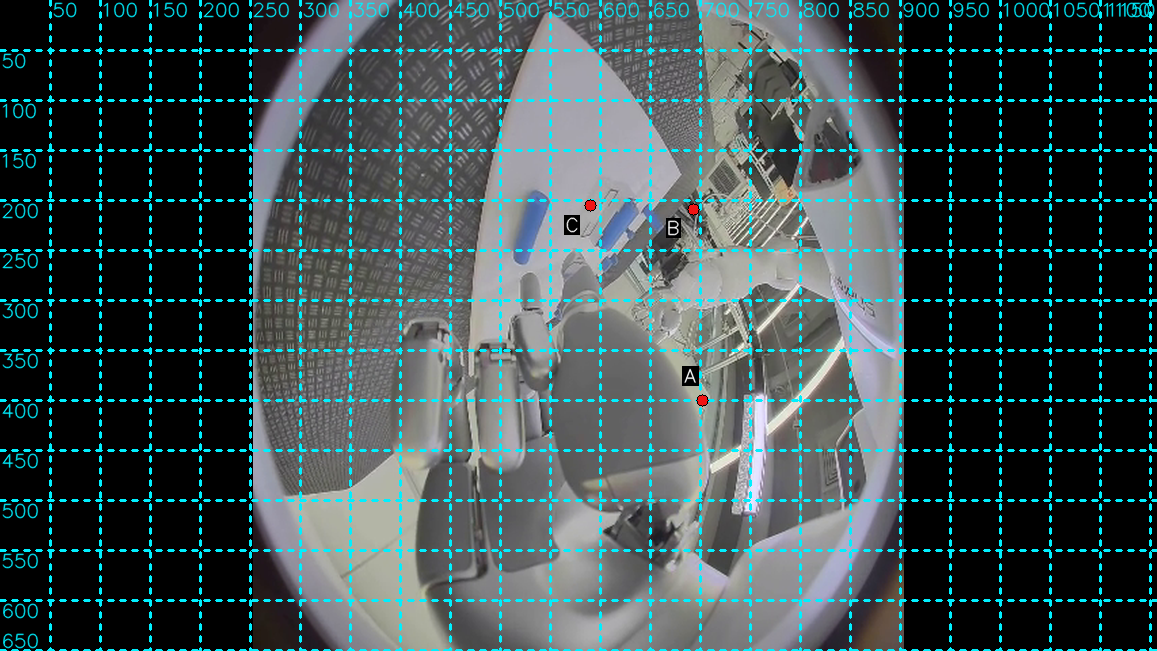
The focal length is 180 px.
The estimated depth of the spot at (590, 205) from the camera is 17.3 centimetres.
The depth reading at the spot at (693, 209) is 65.9 centimetres.
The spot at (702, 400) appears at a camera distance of 111.6 centimetres.
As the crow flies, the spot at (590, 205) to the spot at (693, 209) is 78.6 centimetres.
